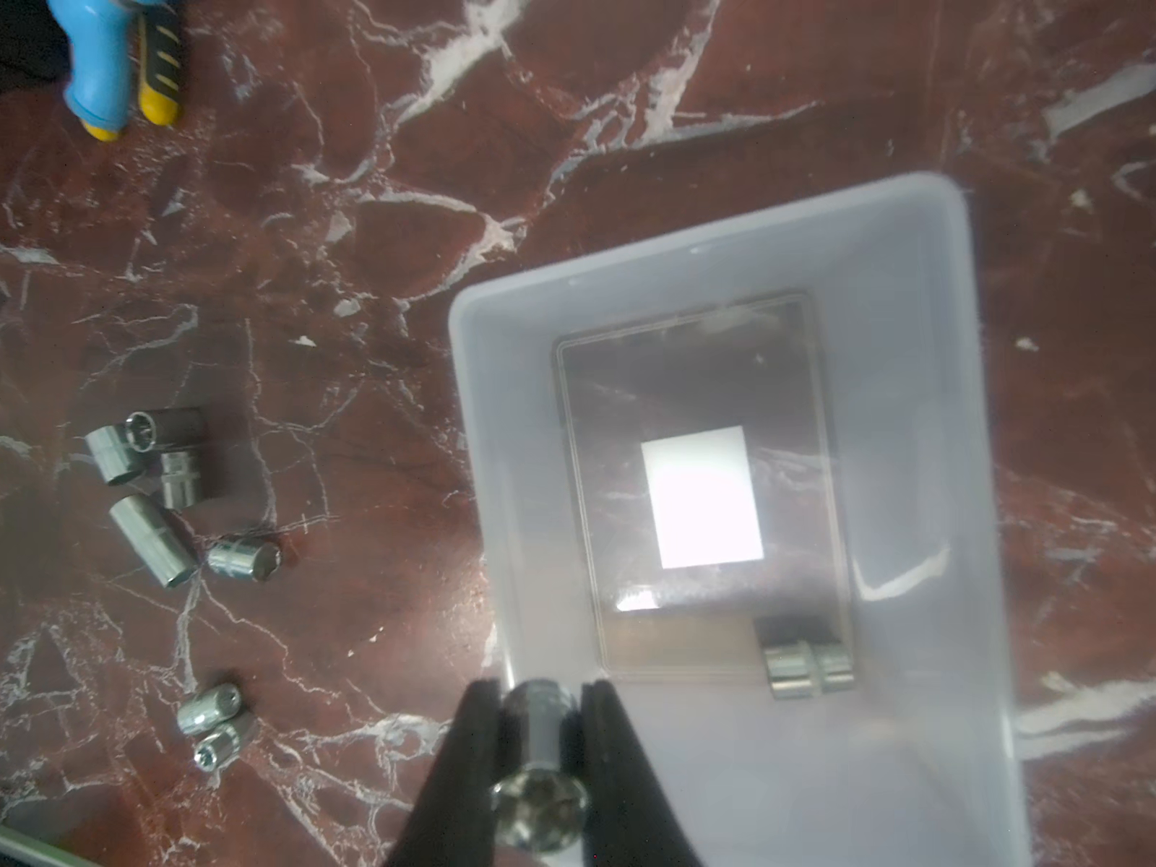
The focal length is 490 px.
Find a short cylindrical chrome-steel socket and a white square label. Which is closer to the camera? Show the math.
Short cylindrical chrome-steel socket: at (136, 513), depth ≈ 24.4 cm
White square label: at (699, 464), depth ≈ 17.8 cm
Compare the depths: 17.8 < 24.4
Closer to the camera: white square label
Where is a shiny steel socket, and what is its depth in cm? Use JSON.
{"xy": [207, 709], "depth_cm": 24.0}
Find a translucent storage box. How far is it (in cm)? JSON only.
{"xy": [723, 402], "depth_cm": 17.4}
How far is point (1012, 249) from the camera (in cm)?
14.9
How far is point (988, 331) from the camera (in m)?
0.152
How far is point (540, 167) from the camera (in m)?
0.186
